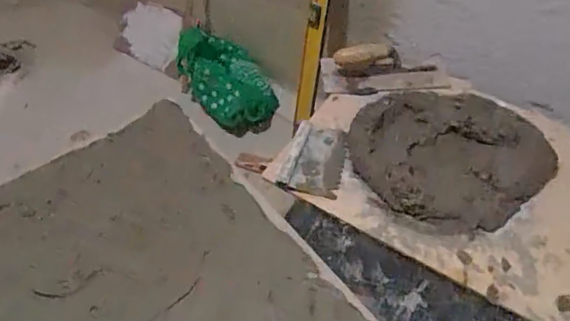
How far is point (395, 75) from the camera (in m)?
1.097
